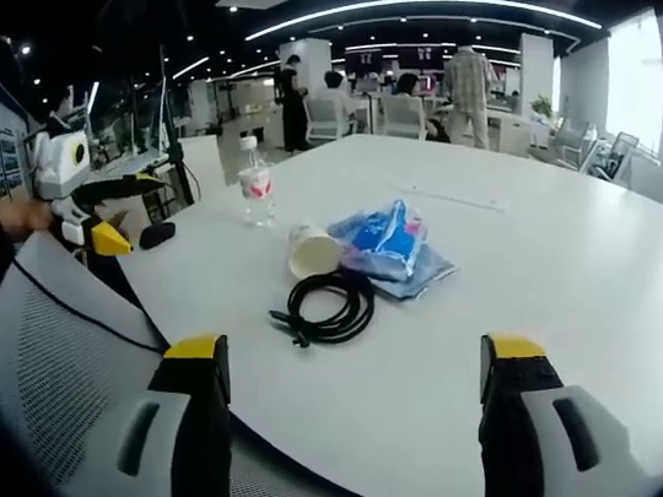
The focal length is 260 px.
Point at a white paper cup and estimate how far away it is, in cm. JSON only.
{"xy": [316, 253], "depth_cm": 35.0}
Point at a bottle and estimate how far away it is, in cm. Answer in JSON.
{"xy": [255, 171], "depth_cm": 45.2}
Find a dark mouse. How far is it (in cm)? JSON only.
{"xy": [155, 235], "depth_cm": 45.4}
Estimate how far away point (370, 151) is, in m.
0.98
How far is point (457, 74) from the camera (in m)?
2.22
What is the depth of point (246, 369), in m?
0.23
